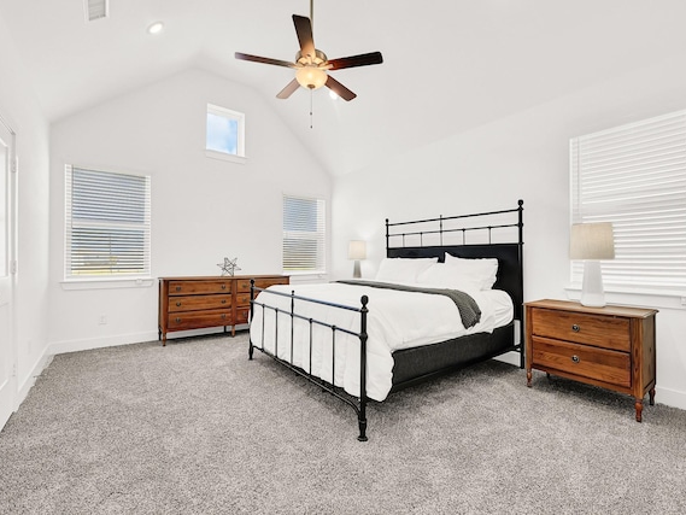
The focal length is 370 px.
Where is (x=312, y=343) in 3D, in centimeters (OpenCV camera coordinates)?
(-23, 67, 289)

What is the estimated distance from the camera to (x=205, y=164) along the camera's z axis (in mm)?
5259

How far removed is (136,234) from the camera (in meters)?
4.80

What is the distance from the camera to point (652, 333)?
2.62 metres

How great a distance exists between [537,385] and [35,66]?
195 inches

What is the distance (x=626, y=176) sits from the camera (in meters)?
2.99

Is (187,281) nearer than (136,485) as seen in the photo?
No

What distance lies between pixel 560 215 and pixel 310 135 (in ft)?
12.8

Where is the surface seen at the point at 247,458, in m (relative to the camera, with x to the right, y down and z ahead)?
(-0.51, 1.09, 2.00)

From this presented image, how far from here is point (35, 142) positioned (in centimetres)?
348

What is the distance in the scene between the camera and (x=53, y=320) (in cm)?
424

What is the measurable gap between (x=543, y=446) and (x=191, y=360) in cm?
333

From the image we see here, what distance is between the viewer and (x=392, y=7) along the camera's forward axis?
336 centimetres

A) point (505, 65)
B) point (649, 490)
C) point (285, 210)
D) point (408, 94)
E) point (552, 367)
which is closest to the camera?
point (649, 490)

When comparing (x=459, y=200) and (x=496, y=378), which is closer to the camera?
(x=496, y=378)

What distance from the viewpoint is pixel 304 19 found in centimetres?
240

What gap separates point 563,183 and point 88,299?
5338 millimetres

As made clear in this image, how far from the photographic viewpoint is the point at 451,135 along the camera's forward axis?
4425 millimetres

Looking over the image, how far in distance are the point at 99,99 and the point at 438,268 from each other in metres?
4.38

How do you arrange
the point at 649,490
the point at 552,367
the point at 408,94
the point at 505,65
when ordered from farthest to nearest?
the point at 408,94 > the point at 505,65 > the point at 552,367 > the point at 649,490

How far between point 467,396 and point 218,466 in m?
1.89

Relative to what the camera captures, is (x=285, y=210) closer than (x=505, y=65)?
No

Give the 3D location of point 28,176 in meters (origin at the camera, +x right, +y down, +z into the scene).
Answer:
(-2.71, -0.70, 3.23)
